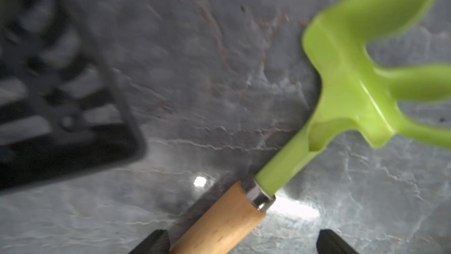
The end effector reaches the rake at (x=283, y=167) with its fingertips after moving 0.8 inches to the right, 1.6 inches up and 0.2 inches forward.
The gap between the jaw tips and the wooden handle at (x=214, y=239) is about 0.7 inches.
